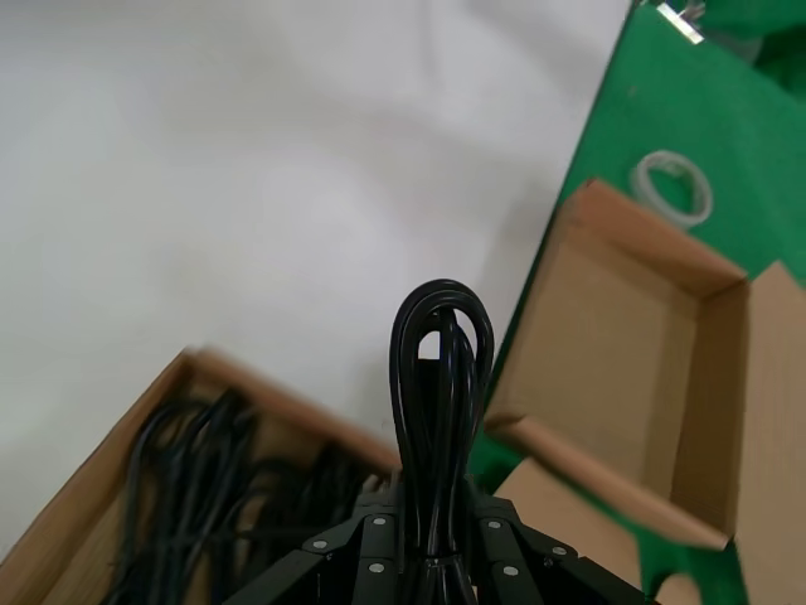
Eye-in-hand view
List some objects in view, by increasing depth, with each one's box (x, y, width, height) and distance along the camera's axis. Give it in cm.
1. open cardboard box: [0, 350, 399, 255], 24.9 cm
2. open cardboard box: [486, 182, 320, 423], 43.4 cm
3. clear tape roll: [631, 150, 83, 79], 54.5 cm

